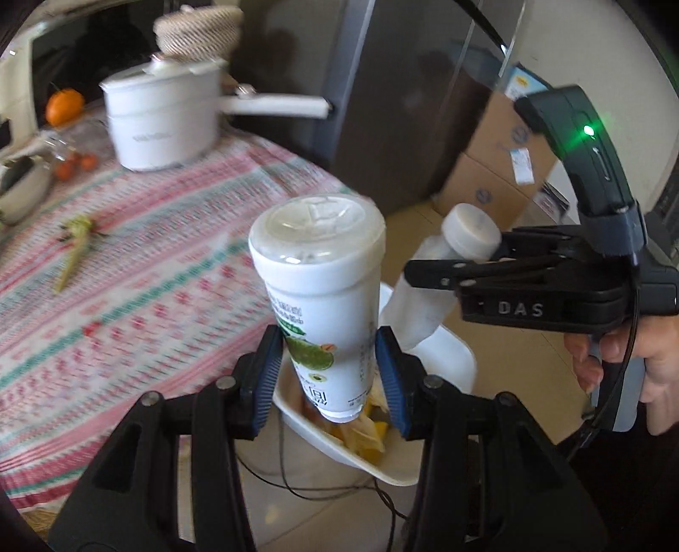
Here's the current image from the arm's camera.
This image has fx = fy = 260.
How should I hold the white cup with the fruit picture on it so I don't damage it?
Grip it gently around the sides and keep it upright, so that you don't crush it or spill anything left inside.
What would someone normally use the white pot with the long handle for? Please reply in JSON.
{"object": "white pot with a long handle", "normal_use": "cooking food"}
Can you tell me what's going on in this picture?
A gripper holds a white lidded cup with a fruit picture over a white bin, while a second, hand-held gripper marked DAS is beside a white bottle, next to a table with a striped cloth and a white pot.
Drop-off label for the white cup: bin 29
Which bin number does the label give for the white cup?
The label says the white cup goes in bin 29.
Of the surface at (208, 106) and the white lidded cup seen at (322, 289), which lies nearer to the camera? Answer in JSON.
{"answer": "white lidded cup seen at (322, 289)"}
